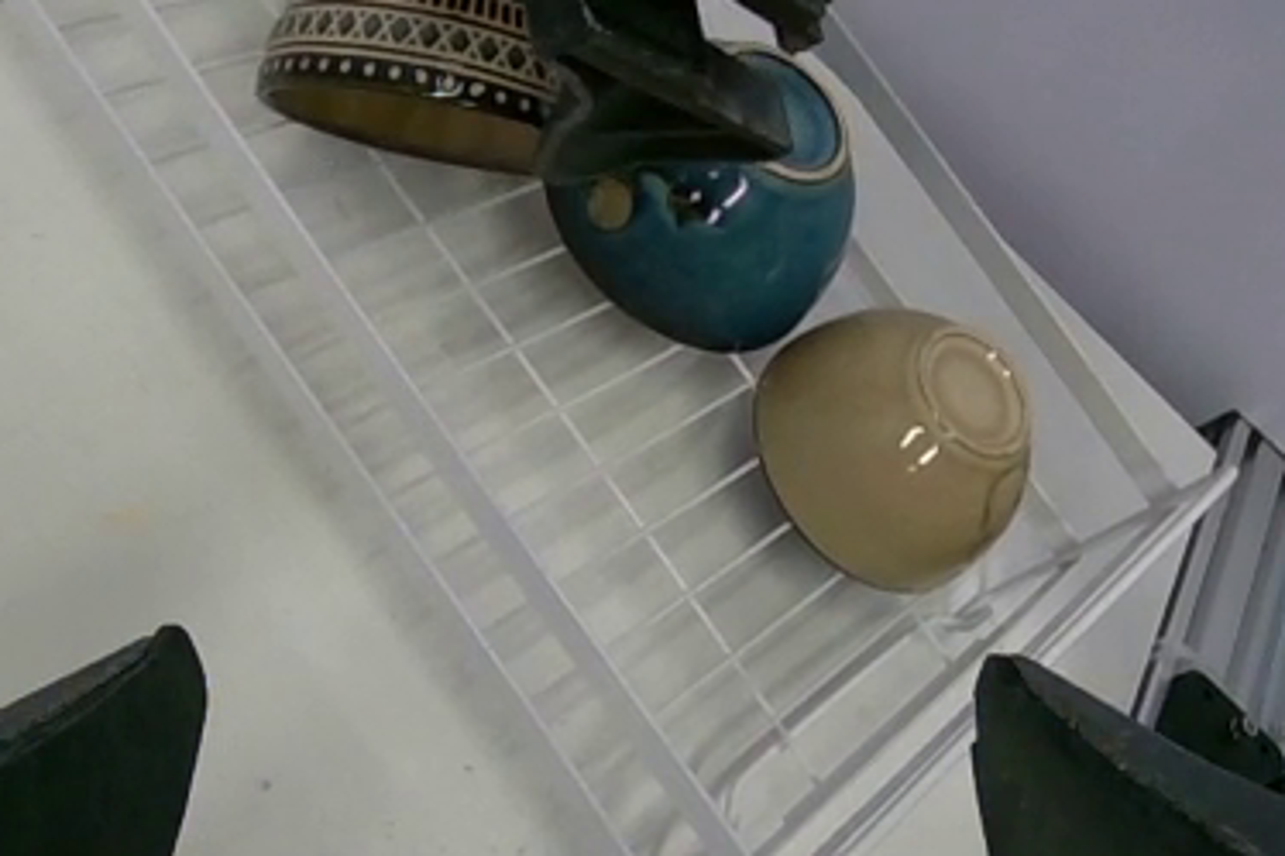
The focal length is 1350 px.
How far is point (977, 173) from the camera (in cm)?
73.7
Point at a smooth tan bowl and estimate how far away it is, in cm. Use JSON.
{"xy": [891, 407], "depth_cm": 47.1}
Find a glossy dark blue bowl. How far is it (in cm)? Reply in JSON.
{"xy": [716, 252], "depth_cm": 47.1}
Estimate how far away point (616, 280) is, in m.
0.486
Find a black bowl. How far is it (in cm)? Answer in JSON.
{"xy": [403, 60], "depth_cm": 36.5}
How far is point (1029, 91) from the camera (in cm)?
69.2
